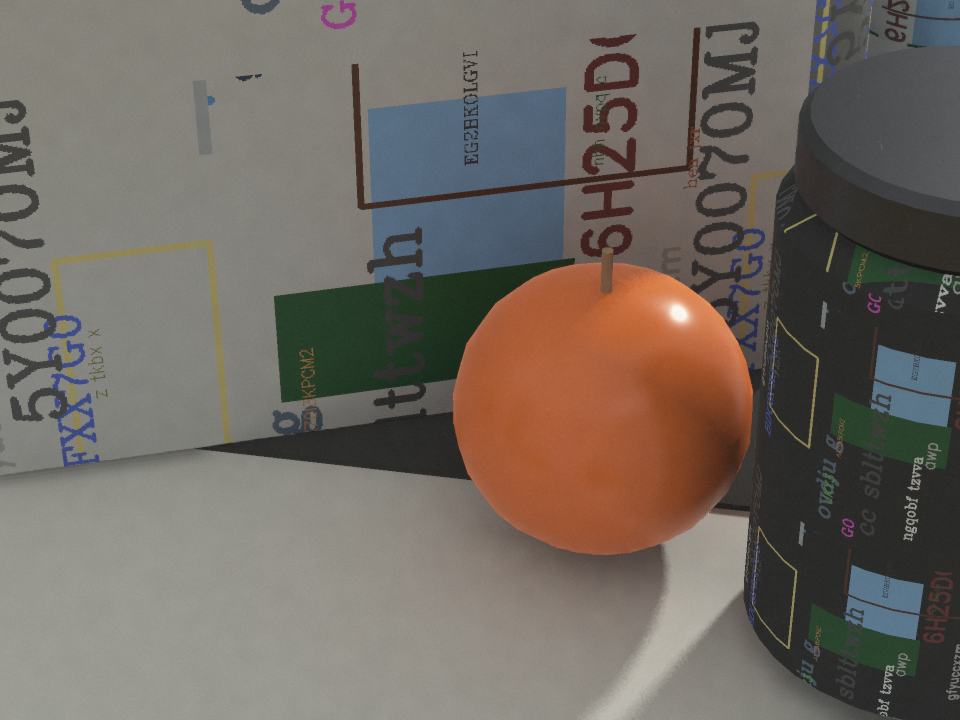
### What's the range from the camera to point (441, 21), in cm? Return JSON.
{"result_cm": 46.1}

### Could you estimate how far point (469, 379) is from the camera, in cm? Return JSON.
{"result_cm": 45.4}

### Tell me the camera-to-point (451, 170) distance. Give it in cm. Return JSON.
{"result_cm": 48.2}

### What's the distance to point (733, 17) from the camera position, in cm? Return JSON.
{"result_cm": 47.7}

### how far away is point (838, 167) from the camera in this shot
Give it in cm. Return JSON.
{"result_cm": 37.3}

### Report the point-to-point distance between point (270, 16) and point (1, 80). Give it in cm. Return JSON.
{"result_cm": 5.9}

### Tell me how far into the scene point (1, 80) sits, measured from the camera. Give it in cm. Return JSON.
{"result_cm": 44.5}

